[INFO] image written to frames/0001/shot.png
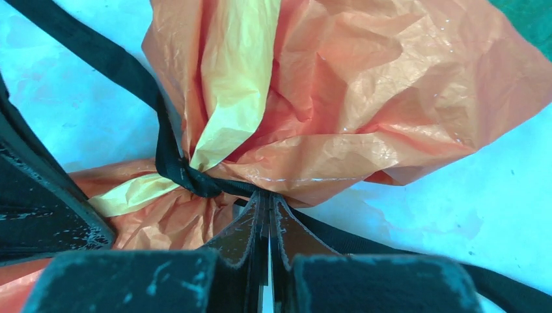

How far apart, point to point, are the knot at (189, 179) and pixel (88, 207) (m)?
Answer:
Somewhere around 0.048 meters.
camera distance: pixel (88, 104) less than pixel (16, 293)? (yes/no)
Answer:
No.
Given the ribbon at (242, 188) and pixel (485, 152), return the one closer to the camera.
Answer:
The ribbon at (242, 188) is in front.
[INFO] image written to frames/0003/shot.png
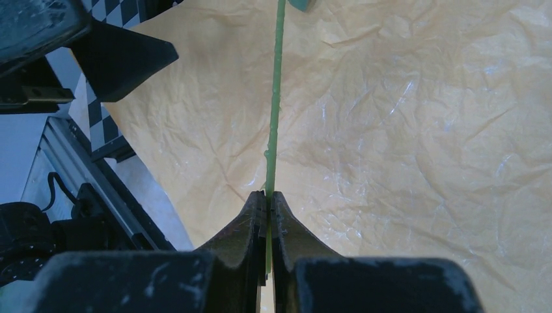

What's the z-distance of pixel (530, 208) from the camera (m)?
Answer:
The depth is 0.175 meters.
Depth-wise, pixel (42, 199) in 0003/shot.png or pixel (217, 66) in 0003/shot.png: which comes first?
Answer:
pixel (217, 66) in 0003/shot.png
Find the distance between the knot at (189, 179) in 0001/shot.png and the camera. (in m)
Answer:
Close to 0.147 meters.
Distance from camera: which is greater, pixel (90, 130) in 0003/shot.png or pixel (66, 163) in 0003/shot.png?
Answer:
Farther: pixel (66, 163) in 0003/shot.png
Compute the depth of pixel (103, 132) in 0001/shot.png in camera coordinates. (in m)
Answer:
Approximately 0.197 meters.
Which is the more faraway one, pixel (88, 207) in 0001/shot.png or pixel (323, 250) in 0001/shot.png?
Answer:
Pixel (88, 207) in 0001/shot.png is deeper.
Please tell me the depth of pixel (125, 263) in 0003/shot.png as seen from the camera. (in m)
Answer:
That's 0.033 meters.
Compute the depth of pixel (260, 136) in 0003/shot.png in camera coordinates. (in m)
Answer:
Around 0.280 meters.
